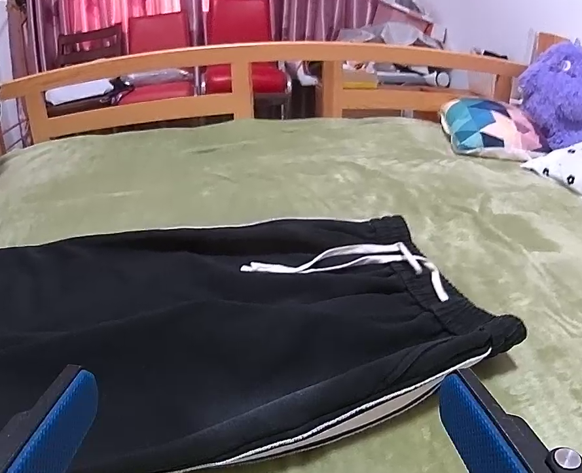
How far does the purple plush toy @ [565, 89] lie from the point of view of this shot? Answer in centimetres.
around 98.3 cm
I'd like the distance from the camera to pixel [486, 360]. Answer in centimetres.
around 39.5 cm
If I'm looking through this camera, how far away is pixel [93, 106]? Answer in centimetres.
around 171.4 cm
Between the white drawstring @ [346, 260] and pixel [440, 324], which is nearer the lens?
pixel [440, 324]
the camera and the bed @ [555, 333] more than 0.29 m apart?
yep
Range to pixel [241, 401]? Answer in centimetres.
around 34.6 cm
